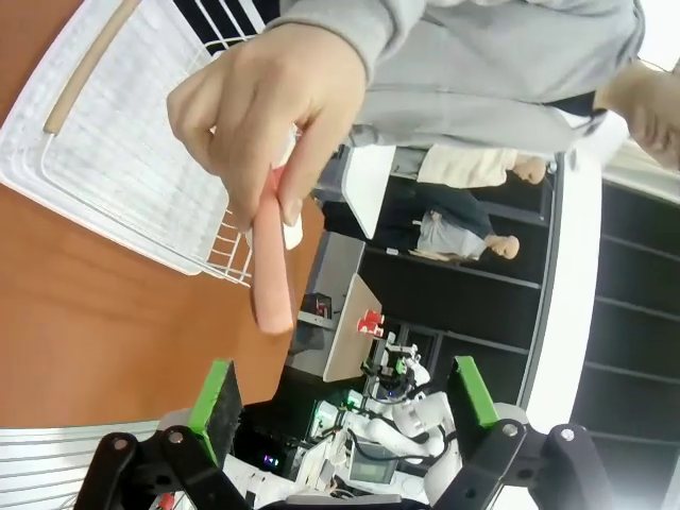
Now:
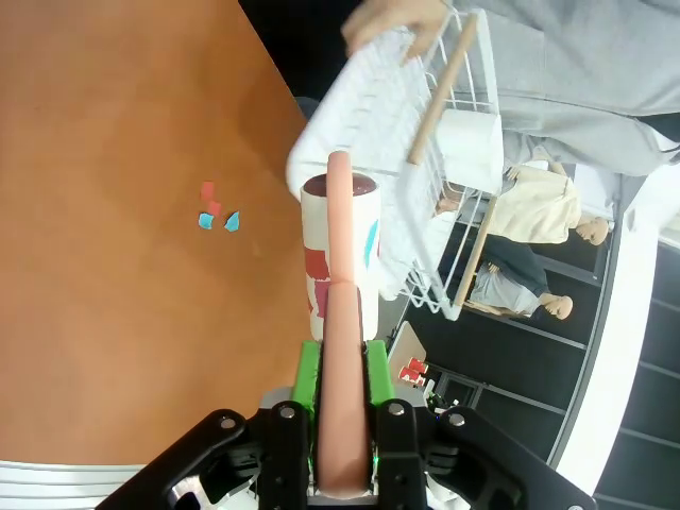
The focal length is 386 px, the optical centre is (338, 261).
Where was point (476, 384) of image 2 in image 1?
[435, 332]
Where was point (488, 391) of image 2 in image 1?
[448, 338]
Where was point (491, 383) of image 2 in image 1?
[450, 329]
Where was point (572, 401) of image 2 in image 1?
[533, 340]
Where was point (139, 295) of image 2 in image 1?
[97, 257]
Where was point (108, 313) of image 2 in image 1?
[72, 275]
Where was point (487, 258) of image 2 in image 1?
[429, 206]
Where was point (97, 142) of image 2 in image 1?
hidden
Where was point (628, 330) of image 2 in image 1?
[580, 267]
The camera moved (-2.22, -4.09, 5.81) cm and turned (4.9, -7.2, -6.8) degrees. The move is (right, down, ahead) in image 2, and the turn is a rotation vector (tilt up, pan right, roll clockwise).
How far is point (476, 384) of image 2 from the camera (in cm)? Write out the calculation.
Match in image 1: (435, 332)
Lens distortion: too large to triangulate
Depth ≈ 436.7 cm
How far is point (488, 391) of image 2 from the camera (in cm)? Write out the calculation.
Match in image 1: (448, 338)
Lens distortion: too large to triangulate
Depth ≈ 429.2 cm
